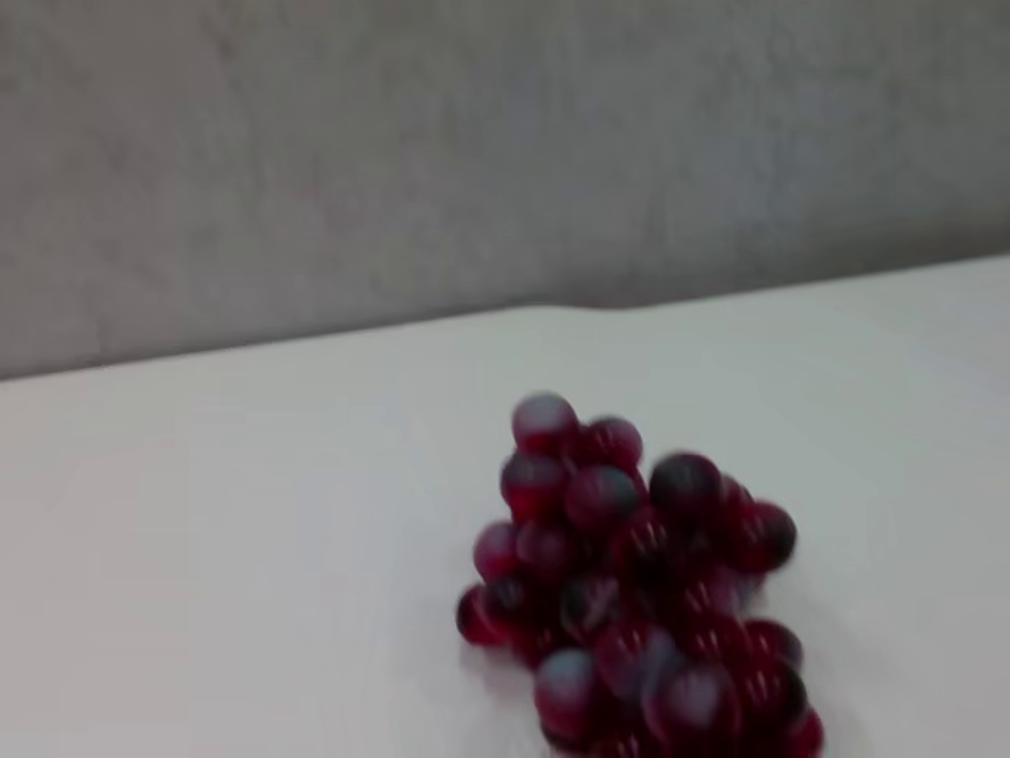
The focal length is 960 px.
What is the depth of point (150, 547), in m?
0.34
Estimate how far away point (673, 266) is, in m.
0.50
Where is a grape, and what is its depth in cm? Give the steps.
Location: (496, 559)
Endpoints: (496, 523), (496, 577)
Apparent size = 577 − 523 = 54 px
Real size ≈ 1.5 cm
Depth = focal length × real size / apparent size = 960 × 1.5 / 54 = 26.7 cm
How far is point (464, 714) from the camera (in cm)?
24.9
